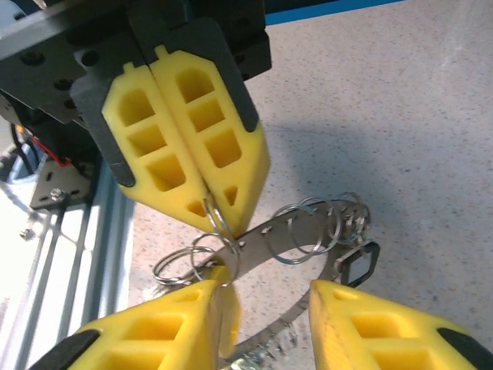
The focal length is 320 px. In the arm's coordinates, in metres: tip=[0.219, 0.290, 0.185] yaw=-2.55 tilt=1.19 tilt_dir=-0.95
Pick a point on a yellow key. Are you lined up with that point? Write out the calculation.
Yellow key: pixel (228, 313)
Spot straight below the gripper: below the image
Offset right in the image ≈ -0.014 m
Offset up in the image ≈ 0.002 m
Image right, in the arm's axes = (cos(yaw), sin(yaw)) = (cos(-2.55), sin(-2.55)) = (-0.830, -0.558)
Image up, in the arm's axes = (-sin(yaw), cos(yaw)) = (0.558, -0.830)
Move = offset right * image right + offset up * image up = -0.014 * (-0.830, -0.558) + 0.002 * (0.558, -0.830) = (0.013, 0.006) m
New position = tip + move = (0.219, 0.290) + (0.013, 0.006) = (0.232, 0.296) m
Distance to move = sqrt(0.013^2 + 0.006^2) = 0.014 m
Lined up (within 0.02 m)? 0.014 < 0.02, so yes
